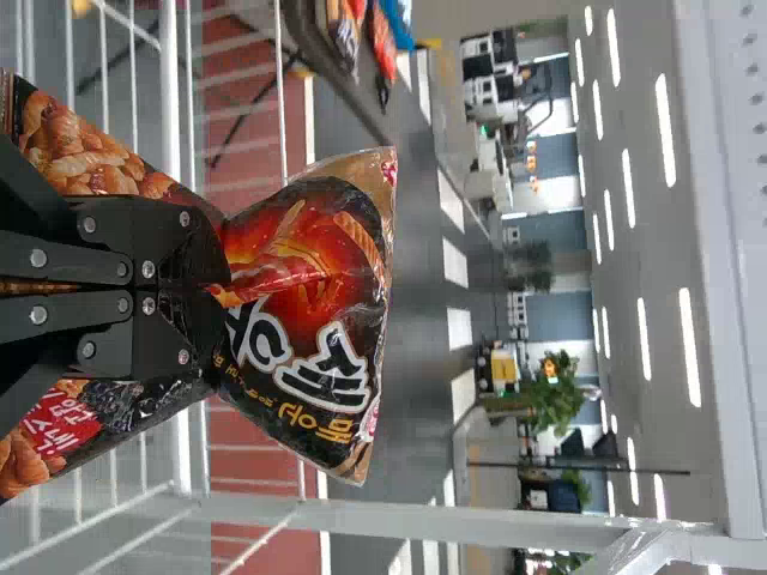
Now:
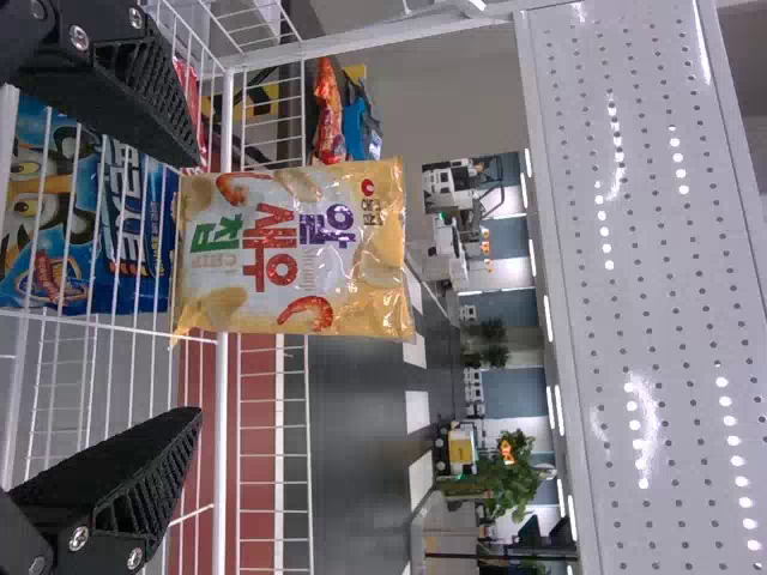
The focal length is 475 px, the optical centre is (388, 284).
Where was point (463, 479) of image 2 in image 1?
[505, 396]
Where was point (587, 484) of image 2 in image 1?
[716, 168]
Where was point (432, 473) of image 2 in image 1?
[474, 390]
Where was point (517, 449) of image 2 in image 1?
[560, 369]
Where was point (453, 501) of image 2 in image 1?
[495, 417]
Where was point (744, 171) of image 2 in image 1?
out of view
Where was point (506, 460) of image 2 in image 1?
[549, 378]
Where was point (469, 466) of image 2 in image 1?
[511, 384]
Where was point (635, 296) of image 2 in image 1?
out of view
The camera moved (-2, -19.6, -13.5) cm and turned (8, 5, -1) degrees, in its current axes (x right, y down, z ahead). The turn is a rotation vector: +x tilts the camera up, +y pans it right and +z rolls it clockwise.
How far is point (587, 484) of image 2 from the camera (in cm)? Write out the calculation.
Same point in image 1: (716, 168)
Lens distortion: small
With the camera's turn undone = (716, 168) rotated by (-8, -5, 1) degrees = (653, 246)
Parallax in y = 246 − 484 = -238 px
Pixels from centre = 246 − 284 = -38 px
Depth = (focal length × move down − pixels from centre × move ahead) / parallax = (475 × (-19.6) − (-38) × (-13.5)) / (-238) = (-9310 − 513) / (-238) = -9823 / (-238) = 41.3 cm
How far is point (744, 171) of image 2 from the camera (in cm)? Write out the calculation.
Same point in image 1: out of view, so can't triangulate
Depth by eye ≈ 42.6 cm
